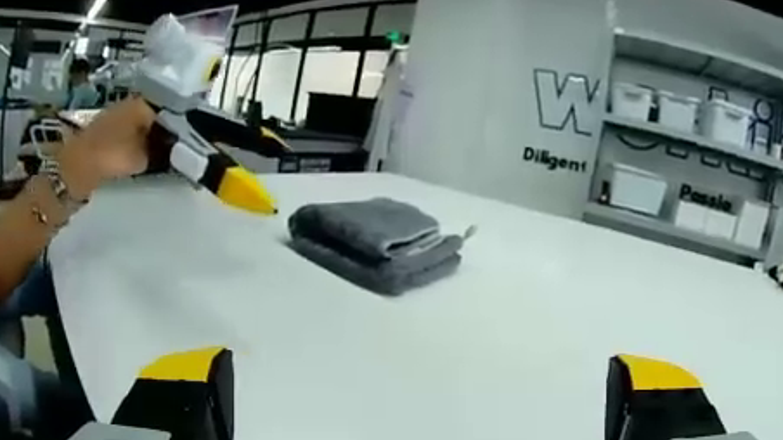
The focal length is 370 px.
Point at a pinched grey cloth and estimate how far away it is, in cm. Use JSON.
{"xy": [378, 243], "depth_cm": 40.2}
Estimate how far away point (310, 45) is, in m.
4.619
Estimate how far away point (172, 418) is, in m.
0.064
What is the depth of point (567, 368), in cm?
28.8
